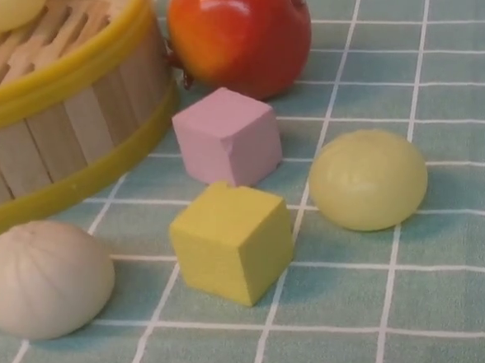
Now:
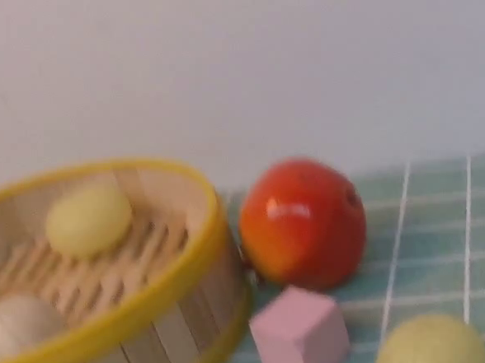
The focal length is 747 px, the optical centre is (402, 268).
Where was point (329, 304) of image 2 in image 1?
[264, 109]
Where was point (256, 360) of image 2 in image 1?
[178, 157]
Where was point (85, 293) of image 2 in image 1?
out of view
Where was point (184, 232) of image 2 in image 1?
[105, 19]
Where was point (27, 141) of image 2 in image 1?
out of view
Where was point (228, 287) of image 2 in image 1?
[153, 78]
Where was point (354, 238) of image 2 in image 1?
[297, 42]
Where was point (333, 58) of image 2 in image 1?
out of view
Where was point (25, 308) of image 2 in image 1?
out of view
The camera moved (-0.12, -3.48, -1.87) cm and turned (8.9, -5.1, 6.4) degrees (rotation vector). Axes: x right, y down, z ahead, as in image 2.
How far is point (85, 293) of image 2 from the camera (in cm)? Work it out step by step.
Same point in image 1: out of view, so can't triangulate
Depth: about 46.3 cm
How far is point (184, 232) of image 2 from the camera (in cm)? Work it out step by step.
Same point in image 1: (105, 19)
Lens distortion: small
With the camera's turn undone = (105, 19) rotated by (-8.9, 5.1, -6.4) degrees = (171, 176)
Parallax in y = 176 - 232 = -56 px
Pixels from centre = 176 - 268 = -92 px
Depth = (focal length * move down - pixels from centre * move ahead) / parallax = (747 * (-3.48) - (-92) * (-1.87)) / (-56) = (-2599.56 - 172.04) / (-56) = -2771.6 / (-56) = 49.5 cm
